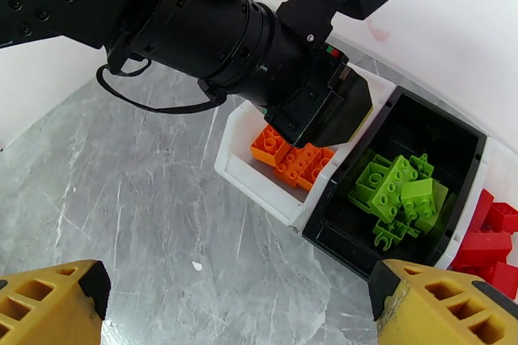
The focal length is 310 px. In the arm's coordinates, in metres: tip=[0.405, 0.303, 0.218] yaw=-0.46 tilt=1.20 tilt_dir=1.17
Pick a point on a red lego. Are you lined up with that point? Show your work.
Red lego: pixel (486, 200)
Going straight down, the gripper lands at: (272, 326)
Gap right in the picture: about 0.242 m
Gap up in the picture: about 0.073 m
Picture right, in the arm's axes = (cos(yaw), sin(yaw)) = (cos(-0.46), sin(-0.46)) = (0.896, -0.444)
Picture up, in the arm's axes = (-sin(yaw), cos(yaw)) = (0.444, 0.896)
Move = gap right * picture right + gap up * picture up = 0.242 * (0.896, -0.444) + 0.073 * (0.444, 0.896) = (0.249, -0.042) m
New position = tip + move = (0.405, 0.303) + (0.249, -0.042) = (0.654, 0.261) m
Length of the move = sqrt(0.249^2 + (-0.042)^2) = 0.253 m
Lined up (within 0.02 m)? 0.253 >= 0.02, so no
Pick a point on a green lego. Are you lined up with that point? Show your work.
Green lego: pixel (420, 164)
Going straight down, the gripper lands at: (272, 326)
Gap right in the picture: about 0.176 m
Gap up in the picture: about 0.138 m
Picture right, in the arm's axes = (cos(yaw), sin(yaw)) = (cos(-0.46), sin(-0.46)) = (0.896, -0.444)
Picture up, in the arm's axes = (-sin(yaw), cos(yaw)) = (0.444, 0.896)
Move = gap right * picture right + gap up * picture up = 0.176 * (0.896, -0.444) + 0.138 * (0.444, 0.896) = (0.219, 0.046) m
New position = tip + move = (0.405, 0.303) + (0.219, 0.046) = (0.624, 0.349) m
Length of the move = sqrt(0.219^2 + 0.046^2) = 0.224 m
Lined up (within 0.02 m)? 0.224 >= 0.02, so no
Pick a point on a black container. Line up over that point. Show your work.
Black container: pixel (410, 125)
Going straight down, the gripper lands at: (272, 326)
Gap right in the picture: about 0.171 m
Gap up in the picture: about 0.177 m
Picture right, in the arm's axes = (cos(yaw), sin(yaw)) = (cos(-0.46), sin(-0.46)) = (0.896, -0.444)
Picture up, in the arm's axes = (-sin(yaw), cos(yaw)) = (0.444, 0.896)
Move = gap right * picture right + gap up * picture up = 0.171 * (0.896, -0.444) + 0.177 * (0.444, 0.896) = (0.232, 0.083) m
New position = tip + move = (0.405, 0.303) + (0.232, 0.083) = (0.637, 0.386) m
Length of the move = sqrt(0.232^2 + 0.083^2) = 0.246 m
Lined up already (within 0.02 m)? 0.246 >= 0.02, so no
